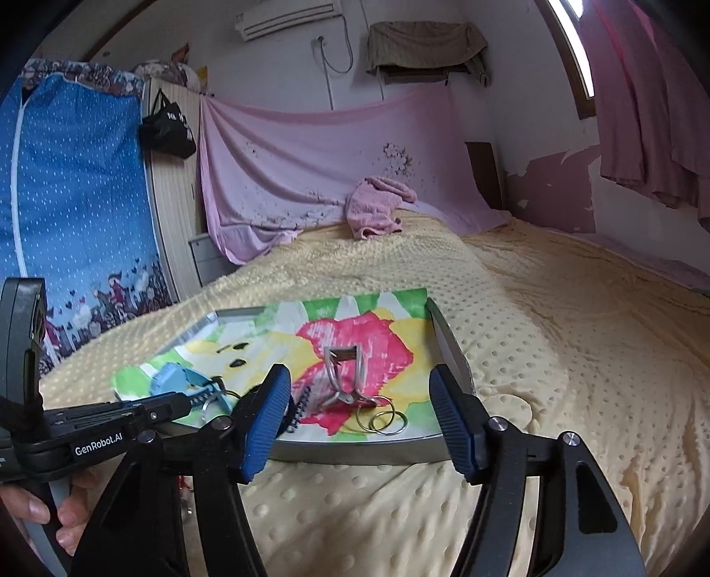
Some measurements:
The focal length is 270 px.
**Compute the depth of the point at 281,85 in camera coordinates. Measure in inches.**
55.0 in

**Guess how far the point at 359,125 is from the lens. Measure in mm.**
1461 mm

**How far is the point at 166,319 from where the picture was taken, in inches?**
17.6 in

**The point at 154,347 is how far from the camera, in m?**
0.353 m

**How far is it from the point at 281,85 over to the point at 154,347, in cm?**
187.4 cm

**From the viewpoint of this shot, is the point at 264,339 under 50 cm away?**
yes

